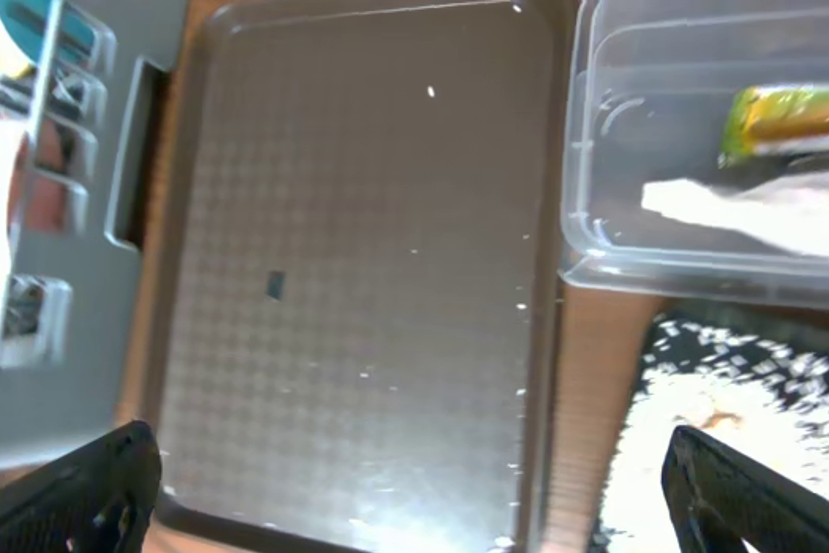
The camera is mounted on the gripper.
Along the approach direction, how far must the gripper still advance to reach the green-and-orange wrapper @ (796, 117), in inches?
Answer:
The green-and-orange wrapper @ (796, 117): 8.3 inches.
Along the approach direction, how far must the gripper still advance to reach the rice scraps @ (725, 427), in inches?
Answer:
The rice scraps @ (725, 427): 6.0 inches.
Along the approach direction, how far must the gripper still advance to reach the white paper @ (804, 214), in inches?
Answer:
The white paper @ (804, 214): 7.1 inches.
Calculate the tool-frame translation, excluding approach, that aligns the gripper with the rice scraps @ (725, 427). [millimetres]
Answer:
To line the gripper up with the rice scraps @ (725, 427) in its own frame, it should move 177 millimetres to the right and 119 millimetres down.
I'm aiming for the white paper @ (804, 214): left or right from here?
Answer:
Right, no doubt.
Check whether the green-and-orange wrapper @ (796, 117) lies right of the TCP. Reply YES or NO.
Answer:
YES
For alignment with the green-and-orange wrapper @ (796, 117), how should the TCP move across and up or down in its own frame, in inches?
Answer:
The alignment correction needed for the green-and-orange wrapper @ (796, 117) in the gripper's own frame is 8.1 inches to the right and 1.5 inches up.
